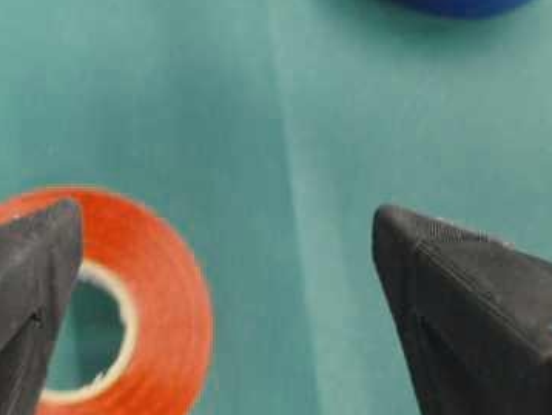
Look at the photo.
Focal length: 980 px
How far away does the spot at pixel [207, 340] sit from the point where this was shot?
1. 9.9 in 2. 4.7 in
1
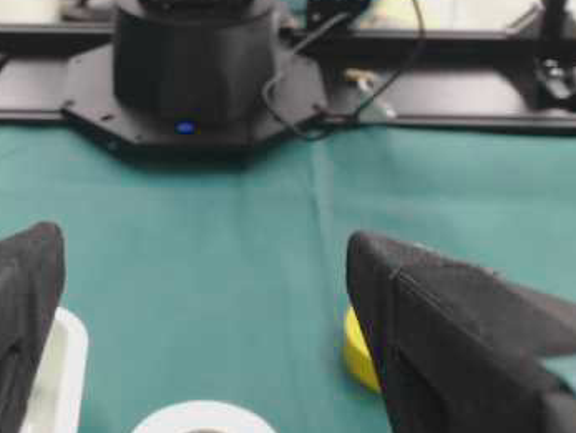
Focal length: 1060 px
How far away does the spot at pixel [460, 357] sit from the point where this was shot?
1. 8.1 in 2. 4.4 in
2
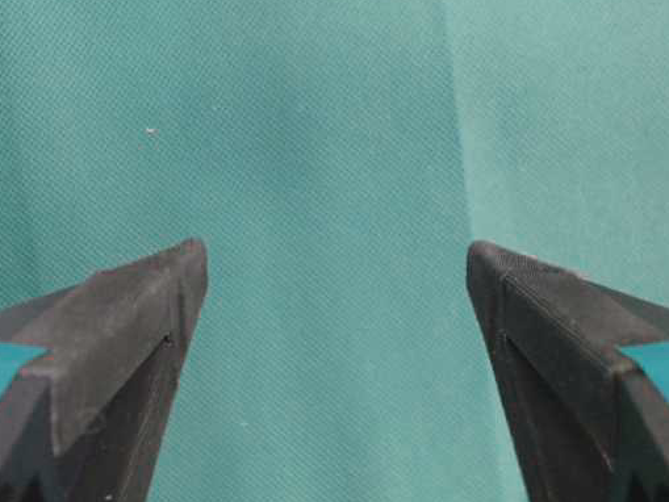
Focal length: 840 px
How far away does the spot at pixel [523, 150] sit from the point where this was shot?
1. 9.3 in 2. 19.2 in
1
